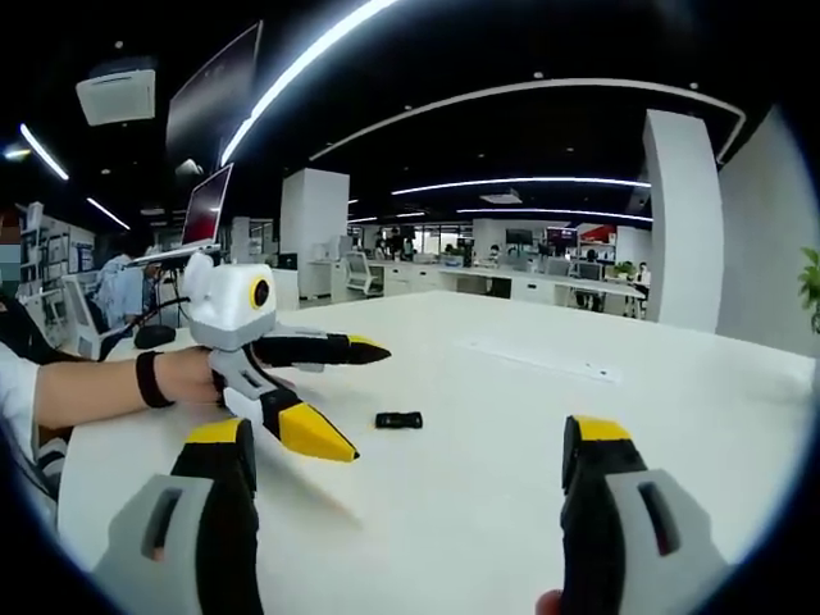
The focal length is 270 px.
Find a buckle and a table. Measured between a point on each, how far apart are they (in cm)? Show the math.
Buckle: at (399, 419), depth ≈ 23.2 cm
Table: at (538, 385), depth ≈ 30.9 cm
Offset in the image plane ≈ 17.6 cm
Depth offset = 30.9 − 23.2 = 7.7 cm
Total distance = √(offset in the image plane² + depth offset²) = √(17.6² + 7.7²) = 19.2 cm
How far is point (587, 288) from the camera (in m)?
1.976
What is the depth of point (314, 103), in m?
2.512
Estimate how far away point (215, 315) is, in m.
0.167
